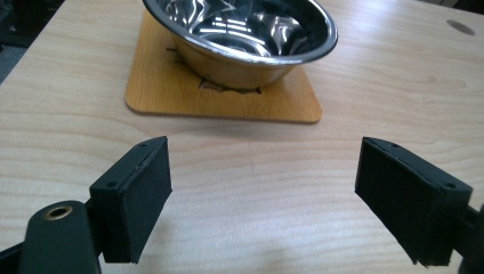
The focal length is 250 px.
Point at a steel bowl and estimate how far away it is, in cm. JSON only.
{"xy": [244, 39], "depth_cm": 22.1}
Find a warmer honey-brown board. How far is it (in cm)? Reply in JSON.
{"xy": [166, 93], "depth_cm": 16.7}
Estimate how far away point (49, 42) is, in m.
0.178
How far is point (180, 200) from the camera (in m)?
0.128
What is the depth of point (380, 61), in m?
0.273
